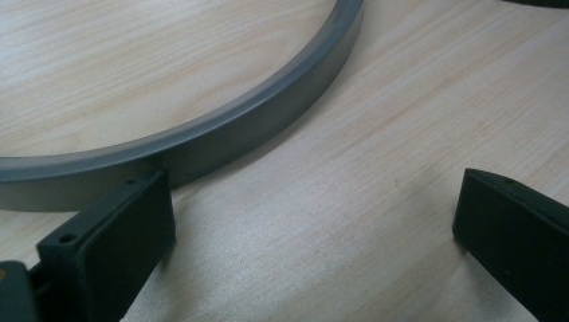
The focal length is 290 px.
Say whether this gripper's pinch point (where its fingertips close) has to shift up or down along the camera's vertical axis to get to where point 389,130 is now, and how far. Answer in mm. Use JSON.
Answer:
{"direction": "up", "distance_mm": 19}

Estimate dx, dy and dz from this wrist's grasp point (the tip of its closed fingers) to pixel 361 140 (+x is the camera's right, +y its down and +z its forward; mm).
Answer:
(20, -16, 0)

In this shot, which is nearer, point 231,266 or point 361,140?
point 231,266

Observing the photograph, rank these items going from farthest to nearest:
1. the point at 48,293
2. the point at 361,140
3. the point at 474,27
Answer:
the point at 474,27, the point at 361,140, the point at 48,293

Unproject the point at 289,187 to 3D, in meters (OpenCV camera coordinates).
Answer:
(0.002, 0.009, 0.105)

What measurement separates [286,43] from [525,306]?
0.413 feet

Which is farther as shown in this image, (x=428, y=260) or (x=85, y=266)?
(x=428, y=260)

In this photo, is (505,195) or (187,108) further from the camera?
(187,108)

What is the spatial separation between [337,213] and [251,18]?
0.106 meters

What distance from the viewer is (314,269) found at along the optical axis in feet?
0.305

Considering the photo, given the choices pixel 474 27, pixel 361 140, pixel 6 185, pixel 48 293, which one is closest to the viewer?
pixel 48 293

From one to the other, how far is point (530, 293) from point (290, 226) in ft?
0.208

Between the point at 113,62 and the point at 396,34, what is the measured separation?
0.439ft

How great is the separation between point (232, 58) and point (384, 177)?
0.277ft

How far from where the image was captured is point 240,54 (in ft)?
0.440

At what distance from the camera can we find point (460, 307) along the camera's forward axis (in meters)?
0.088

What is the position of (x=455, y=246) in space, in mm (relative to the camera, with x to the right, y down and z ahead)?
(57, 28, 96)

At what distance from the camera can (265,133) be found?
0.356ft

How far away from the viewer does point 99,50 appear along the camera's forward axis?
0.445 feet

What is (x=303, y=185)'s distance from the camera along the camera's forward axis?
0.105 m

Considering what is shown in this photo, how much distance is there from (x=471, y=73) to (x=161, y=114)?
0.446ft

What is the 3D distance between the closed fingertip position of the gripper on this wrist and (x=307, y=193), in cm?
1.0

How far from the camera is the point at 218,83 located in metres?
0.126

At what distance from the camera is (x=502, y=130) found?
116 mm

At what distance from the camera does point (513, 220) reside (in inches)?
2.62

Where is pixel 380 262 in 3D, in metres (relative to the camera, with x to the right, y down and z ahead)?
(0.031, 0.033, 0.094)

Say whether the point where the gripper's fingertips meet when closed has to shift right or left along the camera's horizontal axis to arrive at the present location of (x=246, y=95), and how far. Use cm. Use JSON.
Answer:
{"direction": "left", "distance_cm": 2.3}
